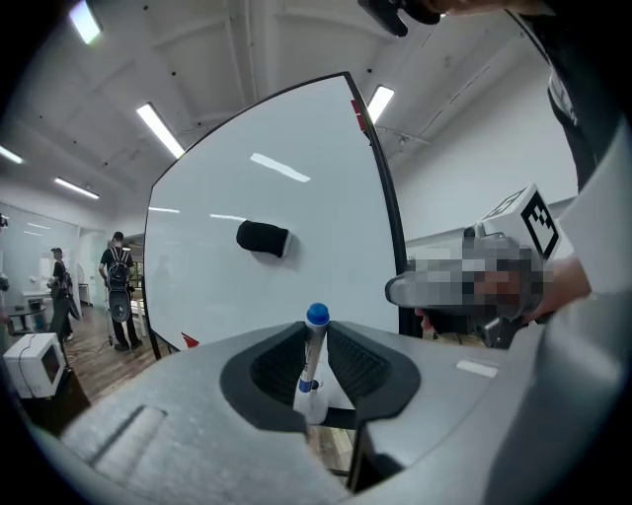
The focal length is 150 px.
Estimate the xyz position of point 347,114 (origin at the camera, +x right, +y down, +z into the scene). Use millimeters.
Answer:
(74, -330, 283)

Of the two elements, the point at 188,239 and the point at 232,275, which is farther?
the point at 188,239

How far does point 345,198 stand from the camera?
270 millimetres

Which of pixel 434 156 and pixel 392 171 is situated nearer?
pixel 434 156

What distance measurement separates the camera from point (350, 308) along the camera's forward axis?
0.826 feet

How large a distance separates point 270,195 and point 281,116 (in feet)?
0.866

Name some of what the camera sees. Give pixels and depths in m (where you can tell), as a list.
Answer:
- dark eraser (262, 237): 0.273 m
- marker (313, 361)

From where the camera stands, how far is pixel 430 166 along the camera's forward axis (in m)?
2.337

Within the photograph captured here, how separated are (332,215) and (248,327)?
319 mm

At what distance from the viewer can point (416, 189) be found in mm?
2814

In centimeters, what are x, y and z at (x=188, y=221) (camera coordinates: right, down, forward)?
(-45.3, -10.3, 42.5)

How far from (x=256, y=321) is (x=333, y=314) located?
181mm

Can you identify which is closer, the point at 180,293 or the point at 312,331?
the point at 312,331

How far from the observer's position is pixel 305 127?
12.27 inches

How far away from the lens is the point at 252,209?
1.093 feet

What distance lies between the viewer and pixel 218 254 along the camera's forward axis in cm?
35.8

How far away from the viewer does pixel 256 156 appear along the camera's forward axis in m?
0.348

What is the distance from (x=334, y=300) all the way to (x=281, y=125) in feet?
1.511
